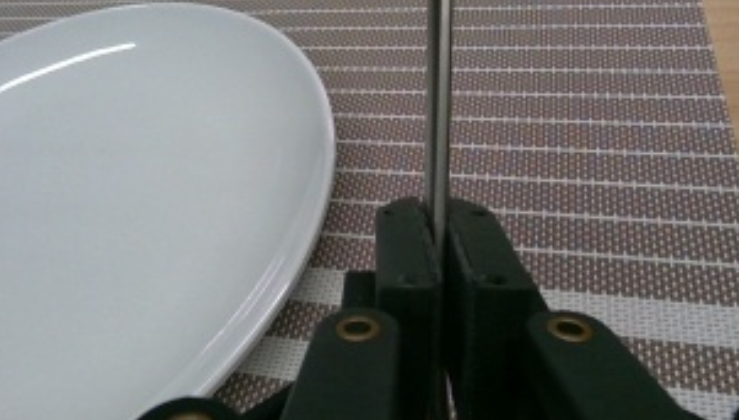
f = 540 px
measured depth of the spot at (632, 313) (cm): 13.4
sensor-to-striped placemat at (602, 165) distance (cm): 16.2
the spot at (730, 413) depth estimate (cm): 11.0
larger camera distance the spot at (175, 266) or the spot at (153, 384): spot at (175, 266)
closest to lens, the spot at (700, 151) or the spot at (376, 20): spot at (700, 151)
depth reading for the spot at (484, 155) (cm): 17.3
the striped placemat at (602, 165) distance from the spot at (730, 413) (cm): 7.7
distance the spot at (153, 384) to the spot at (484, 155) (cm): 11.8
